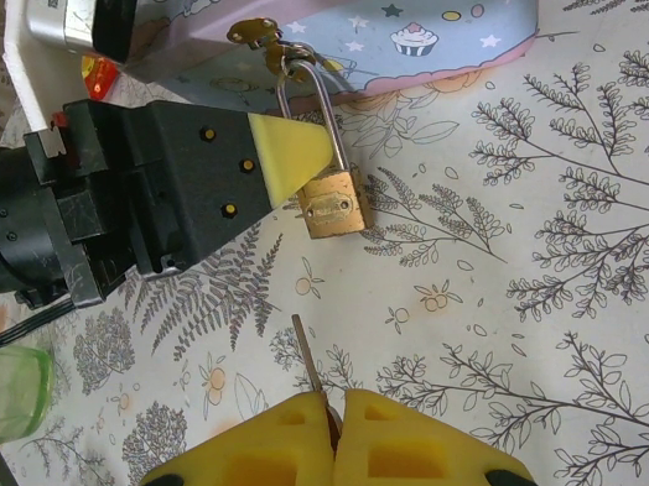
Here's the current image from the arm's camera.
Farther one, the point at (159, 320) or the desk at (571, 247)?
the point at (159, 320)
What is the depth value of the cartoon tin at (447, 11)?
158 mm
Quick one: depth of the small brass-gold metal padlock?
202 mm
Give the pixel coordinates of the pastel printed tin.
(422, 11)
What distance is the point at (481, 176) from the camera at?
178 mm
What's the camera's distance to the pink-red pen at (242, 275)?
not in view
